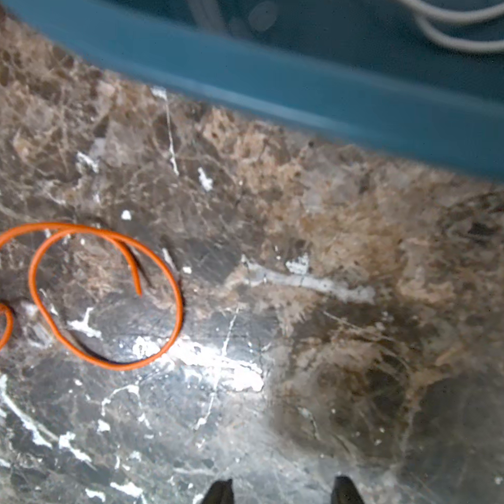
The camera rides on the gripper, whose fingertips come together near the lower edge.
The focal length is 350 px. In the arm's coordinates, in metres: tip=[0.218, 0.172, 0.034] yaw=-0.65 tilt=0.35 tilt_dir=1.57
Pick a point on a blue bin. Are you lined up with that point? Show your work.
Blue bin: pixel (322, 43)
Where the gripper would land: (295, 443)
Gap right in the picture ≈ 0.008 m
Gap up in the picture ≈ 0.110 m
Picture right, in the arm's axes = (cos(yaw), sin(yaw)) = (cos(-0.65), sin(-0.65)) = (0.796, -0.605)
Picture up, in the arm's axes = (-sin(yaw), cos(yaw)) = (0.605, 0.796)
Move = gap right × picture right + gap up × picture up = 0.008 × (0.796, -0.605) + 0.110 × (0.605, 0.796) = (0.073, 0.083) m
Target = tip + move = (0.218, 0.172) + (0.073, 0.083) = (0.291, 0.255) m
Distance to move = √(0.073² + 0.083²) = 0.111 m
Lined up (within 0.02 m)? 0.111 ≥ 0.02, so no
